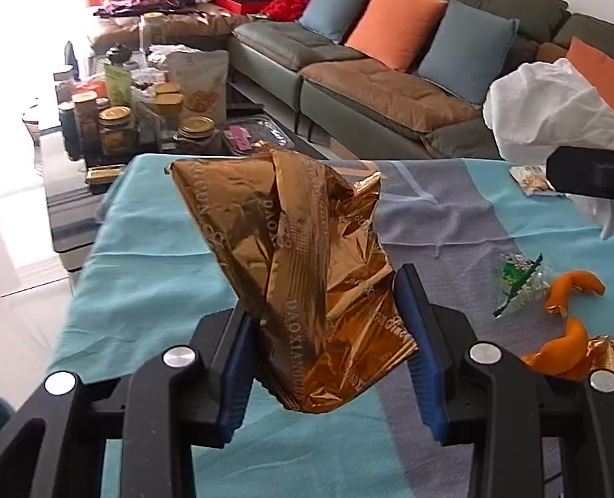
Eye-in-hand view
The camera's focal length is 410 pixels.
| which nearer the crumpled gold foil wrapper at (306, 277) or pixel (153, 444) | pixel (153, 444) |
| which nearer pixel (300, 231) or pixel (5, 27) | pixel (300, 231) |
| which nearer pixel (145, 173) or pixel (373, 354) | pixel (373, 354) |
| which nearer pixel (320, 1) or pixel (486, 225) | pixel (486, 225) |
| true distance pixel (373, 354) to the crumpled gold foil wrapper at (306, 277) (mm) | 27 |
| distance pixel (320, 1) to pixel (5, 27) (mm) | 3410 |
